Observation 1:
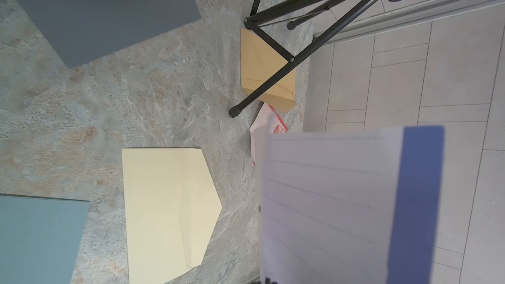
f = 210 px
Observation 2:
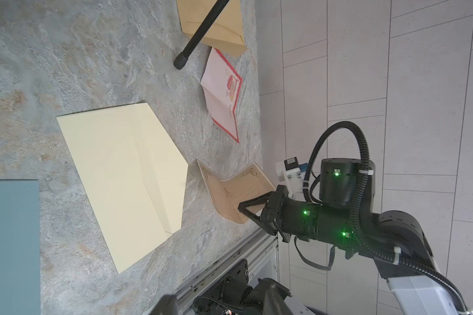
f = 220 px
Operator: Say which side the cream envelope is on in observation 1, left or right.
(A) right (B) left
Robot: B
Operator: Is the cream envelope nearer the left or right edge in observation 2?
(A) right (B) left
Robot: B
